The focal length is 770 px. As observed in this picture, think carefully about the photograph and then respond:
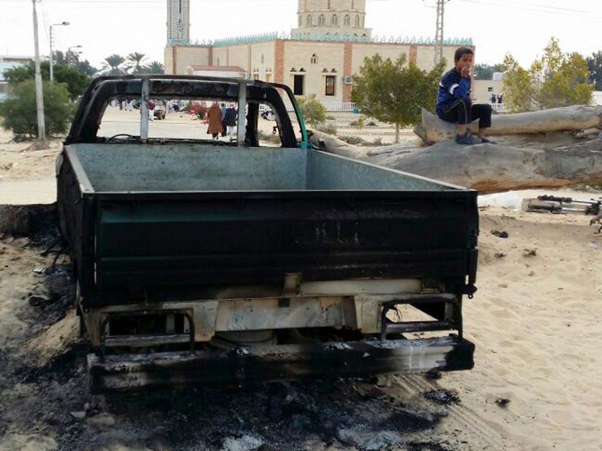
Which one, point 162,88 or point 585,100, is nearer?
point 162,88

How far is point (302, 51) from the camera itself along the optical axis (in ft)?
201

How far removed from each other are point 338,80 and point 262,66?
20.8ft

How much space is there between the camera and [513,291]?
7854mm

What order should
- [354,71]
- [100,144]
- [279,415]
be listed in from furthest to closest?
1. [354,71]
2. [100,144]
3. [279,415]

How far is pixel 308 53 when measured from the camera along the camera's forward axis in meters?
61.4

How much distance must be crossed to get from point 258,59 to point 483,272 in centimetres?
5784

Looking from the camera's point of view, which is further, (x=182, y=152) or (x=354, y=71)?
(x=354, y=71)

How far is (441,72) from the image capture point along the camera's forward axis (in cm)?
3345

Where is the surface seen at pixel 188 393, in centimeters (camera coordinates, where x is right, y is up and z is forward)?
(-65, -97, 438)

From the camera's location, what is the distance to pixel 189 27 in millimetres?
78525

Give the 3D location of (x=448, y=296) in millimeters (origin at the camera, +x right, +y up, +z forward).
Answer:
(783, -381, 4160)

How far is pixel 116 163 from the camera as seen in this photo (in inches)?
240

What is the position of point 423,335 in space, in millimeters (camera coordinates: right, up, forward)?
(935, -848, 5971)

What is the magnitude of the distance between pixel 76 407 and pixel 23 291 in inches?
98.5

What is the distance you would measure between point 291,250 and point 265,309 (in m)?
0.41

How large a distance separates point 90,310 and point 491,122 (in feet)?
26.7

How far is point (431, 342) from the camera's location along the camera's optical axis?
163 inches

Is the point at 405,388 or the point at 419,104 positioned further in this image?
the point at 419,104

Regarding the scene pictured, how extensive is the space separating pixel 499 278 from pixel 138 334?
17.7 feet

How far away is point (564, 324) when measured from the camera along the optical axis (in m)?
6.87

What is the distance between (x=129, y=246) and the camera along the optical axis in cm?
347

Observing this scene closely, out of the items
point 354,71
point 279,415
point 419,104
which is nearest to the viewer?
point 279,415
